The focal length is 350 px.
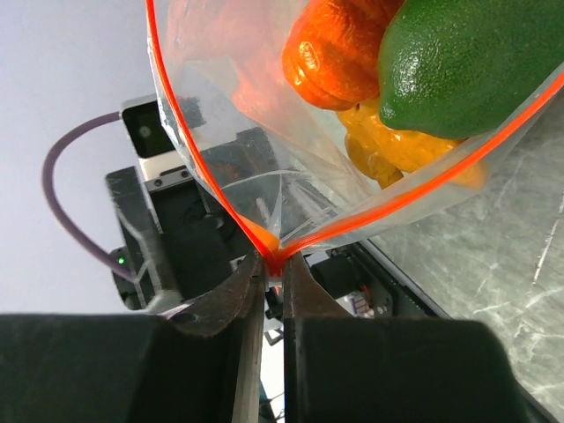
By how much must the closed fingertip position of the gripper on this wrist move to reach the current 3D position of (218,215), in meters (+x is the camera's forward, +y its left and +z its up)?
(0.100, 0.046, 0.014)

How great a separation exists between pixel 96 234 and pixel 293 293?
0.68 meters

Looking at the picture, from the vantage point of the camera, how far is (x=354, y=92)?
17.5 cm

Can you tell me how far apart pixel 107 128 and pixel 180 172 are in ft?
1.34

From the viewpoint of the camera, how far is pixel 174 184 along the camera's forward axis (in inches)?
10.09

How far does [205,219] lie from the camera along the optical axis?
0.803 feet

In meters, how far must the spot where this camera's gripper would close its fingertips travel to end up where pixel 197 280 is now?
0.10

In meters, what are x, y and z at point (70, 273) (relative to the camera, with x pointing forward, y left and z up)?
(0.677, 0.432, -0.126)

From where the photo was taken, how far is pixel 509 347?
29.4 cm

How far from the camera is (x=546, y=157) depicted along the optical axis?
0.21m

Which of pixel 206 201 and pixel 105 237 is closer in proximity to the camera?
pixel 206 201

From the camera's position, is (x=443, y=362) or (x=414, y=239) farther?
(x=414, y=239)

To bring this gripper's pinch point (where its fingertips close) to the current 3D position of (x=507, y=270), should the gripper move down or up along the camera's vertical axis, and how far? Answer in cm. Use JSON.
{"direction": "down", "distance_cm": 2.9}

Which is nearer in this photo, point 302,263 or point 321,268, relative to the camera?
point 302,263

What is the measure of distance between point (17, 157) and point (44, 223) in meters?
0.13

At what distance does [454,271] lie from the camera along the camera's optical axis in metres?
0.33

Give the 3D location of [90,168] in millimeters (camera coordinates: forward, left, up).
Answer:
(602, 348, 72)

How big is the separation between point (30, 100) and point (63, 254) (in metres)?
0.28

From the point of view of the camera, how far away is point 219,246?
0.787ft

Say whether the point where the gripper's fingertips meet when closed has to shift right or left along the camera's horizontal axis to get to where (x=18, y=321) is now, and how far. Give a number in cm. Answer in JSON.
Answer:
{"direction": "left", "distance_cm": 2.1}

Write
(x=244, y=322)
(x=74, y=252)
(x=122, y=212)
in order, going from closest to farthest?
1. (x=244, y=322)
2. (x=122, y=212)
3. (x=74, y=252)

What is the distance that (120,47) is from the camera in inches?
21.16

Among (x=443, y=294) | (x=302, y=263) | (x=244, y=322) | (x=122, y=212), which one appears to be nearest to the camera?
(x=244, y=322)

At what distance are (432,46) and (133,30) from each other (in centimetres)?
55.1

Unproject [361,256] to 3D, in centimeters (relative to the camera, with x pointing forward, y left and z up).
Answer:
(50.3, -10.6, -6.7)

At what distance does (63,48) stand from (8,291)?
46.3 centimetres

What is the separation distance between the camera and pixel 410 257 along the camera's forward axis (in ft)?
1.31
